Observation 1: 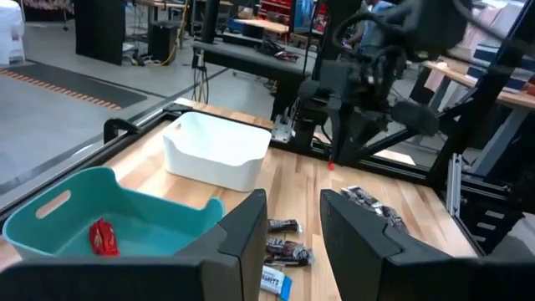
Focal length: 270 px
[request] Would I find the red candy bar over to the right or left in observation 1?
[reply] left
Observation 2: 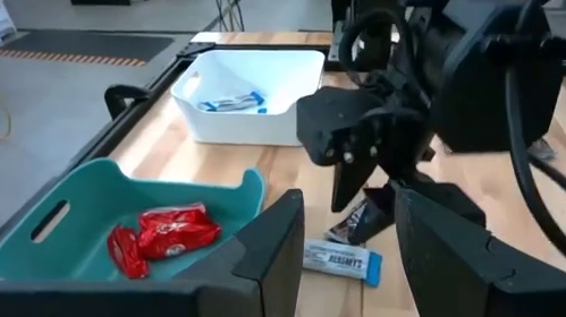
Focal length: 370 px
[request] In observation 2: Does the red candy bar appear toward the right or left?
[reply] left
